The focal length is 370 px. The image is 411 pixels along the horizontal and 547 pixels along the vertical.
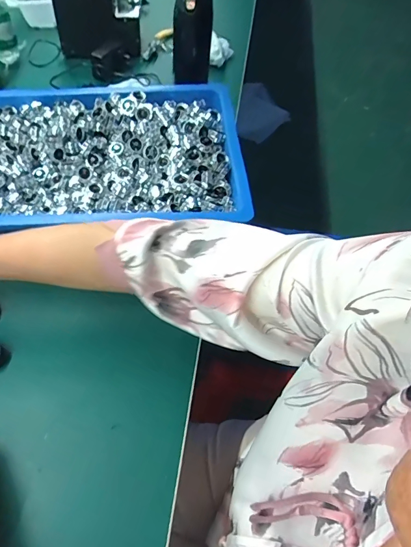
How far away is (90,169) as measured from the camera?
562 mm

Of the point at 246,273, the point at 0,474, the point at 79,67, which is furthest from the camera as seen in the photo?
the point at 79,67

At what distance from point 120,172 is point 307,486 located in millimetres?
461

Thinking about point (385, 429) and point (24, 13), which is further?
point (24, 13)

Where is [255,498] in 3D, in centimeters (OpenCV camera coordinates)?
(5.0, 23.0, 36.9)

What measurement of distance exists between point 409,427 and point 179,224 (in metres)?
0.241

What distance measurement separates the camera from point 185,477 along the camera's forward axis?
468mm

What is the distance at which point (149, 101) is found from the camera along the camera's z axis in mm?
617

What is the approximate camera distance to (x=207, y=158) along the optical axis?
0.546 meters

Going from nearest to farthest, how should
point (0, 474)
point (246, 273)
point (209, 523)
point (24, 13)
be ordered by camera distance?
point (246, 273) < point (0, 474) < point (209, 523) < point (24, 13)

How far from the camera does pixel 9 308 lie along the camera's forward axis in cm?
47.1

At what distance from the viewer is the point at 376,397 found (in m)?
0.271

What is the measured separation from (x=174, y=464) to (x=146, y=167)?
396mm

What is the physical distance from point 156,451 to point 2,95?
59.9cm

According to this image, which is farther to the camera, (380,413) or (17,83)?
(17,83)

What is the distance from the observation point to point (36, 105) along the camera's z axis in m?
0.590

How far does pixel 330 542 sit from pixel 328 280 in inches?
7.51

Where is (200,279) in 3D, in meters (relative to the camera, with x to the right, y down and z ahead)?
(-0.006, 0.007, 0.334)

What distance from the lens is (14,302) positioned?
0.476 meters

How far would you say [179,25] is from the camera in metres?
0.618

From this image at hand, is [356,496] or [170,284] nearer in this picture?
[356,496]

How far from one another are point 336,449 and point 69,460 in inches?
10.49

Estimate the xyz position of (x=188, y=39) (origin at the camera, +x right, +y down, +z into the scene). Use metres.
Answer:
(-0.032, -0.370, 0.635)
